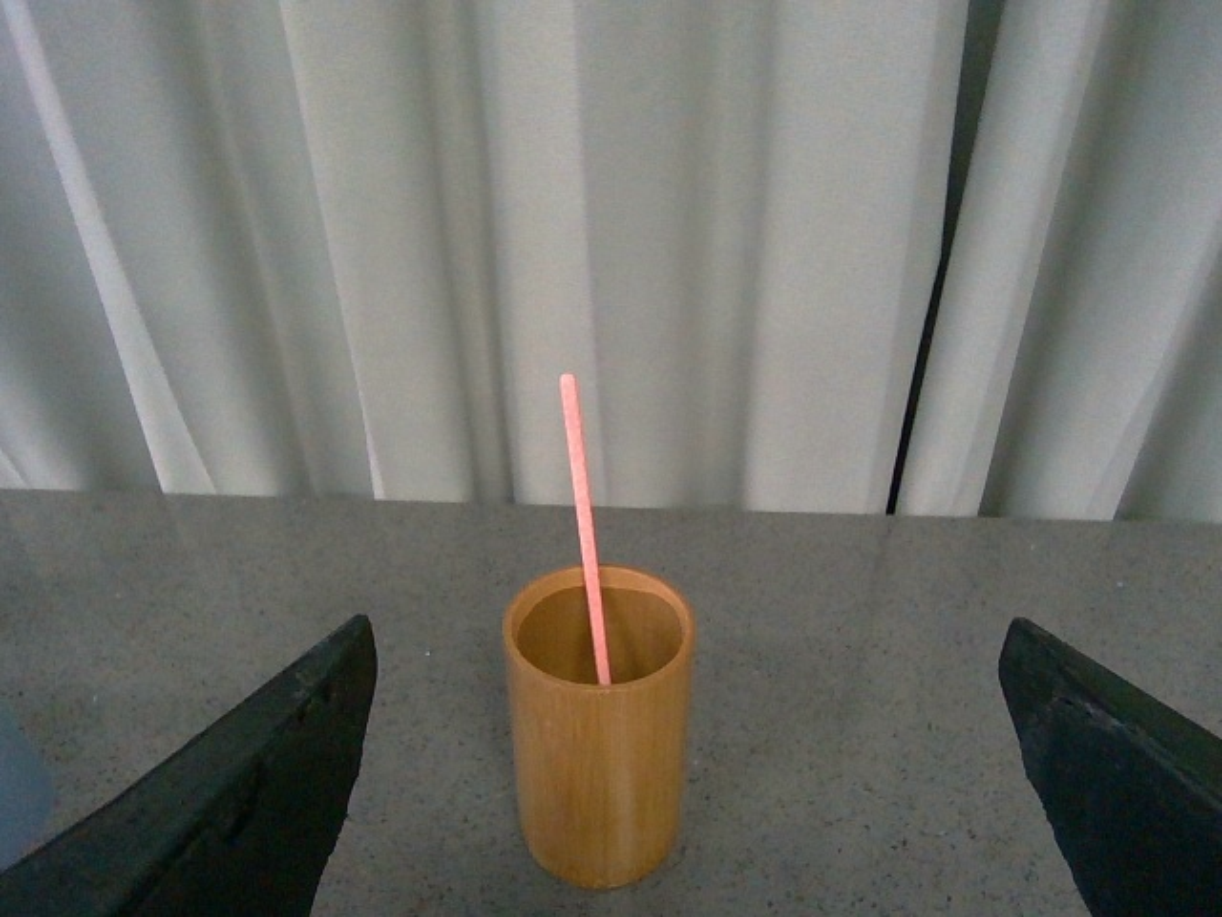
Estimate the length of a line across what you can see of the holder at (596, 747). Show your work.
Actual size ≈ 7.4 cm
Edges: (512, 726), (686, 726)
Apparent size = 686 − 512 = 174 px
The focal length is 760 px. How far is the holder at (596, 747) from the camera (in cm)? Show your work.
Distance from the camera = focal length × actual size / apparent size = 760 × 7.4 / 174 = 32.3 cm
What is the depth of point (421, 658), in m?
0.493
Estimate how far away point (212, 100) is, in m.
0.545
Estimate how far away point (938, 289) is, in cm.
56.2
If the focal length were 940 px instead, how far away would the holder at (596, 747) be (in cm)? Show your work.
Distance from the camera = focal length × actual size / apparent size = 940 × 7.4 / 174 = 40.0 cm
